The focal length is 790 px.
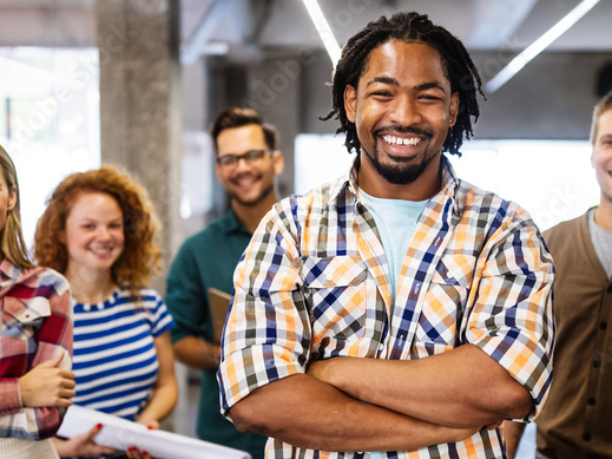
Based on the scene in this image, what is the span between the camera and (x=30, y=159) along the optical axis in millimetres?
3977

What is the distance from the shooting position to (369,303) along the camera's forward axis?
158 centimetres

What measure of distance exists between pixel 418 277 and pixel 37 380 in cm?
92

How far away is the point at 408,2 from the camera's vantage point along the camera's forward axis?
314 inches

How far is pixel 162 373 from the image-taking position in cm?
259

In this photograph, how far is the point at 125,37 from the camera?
533 centimetres

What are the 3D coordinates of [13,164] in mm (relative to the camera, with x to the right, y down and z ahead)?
(-718, -156, 2039)

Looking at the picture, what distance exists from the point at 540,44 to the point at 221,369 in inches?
170

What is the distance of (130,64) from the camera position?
5.35 meters

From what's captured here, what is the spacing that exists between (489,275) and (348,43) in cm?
63

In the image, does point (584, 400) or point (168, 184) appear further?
point (168, 184)

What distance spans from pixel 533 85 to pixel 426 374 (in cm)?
952

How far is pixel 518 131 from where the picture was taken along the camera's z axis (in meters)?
10.4

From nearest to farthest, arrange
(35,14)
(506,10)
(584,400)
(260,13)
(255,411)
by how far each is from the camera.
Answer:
(255,411)
(584,400)
(35,14)
(506,10)
(260,13)

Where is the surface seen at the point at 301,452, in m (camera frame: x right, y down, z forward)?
(-0.01, 0.47, 1.62)

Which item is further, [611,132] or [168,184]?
[168,184]

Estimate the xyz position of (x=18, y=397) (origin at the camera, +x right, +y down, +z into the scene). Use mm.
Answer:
(-647, 381, 1821)

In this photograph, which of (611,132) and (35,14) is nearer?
(611,132)

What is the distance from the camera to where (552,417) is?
226cm

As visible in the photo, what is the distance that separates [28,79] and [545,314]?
10.3ft

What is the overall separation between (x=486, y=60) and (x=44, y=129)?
661 cm

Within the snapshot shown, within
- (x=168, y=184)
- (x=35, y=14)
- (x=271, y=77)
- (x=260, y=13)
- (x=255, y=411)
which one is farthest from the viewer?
(x=271, y=77)

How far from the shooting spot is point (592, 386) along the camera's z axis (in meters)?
2.20
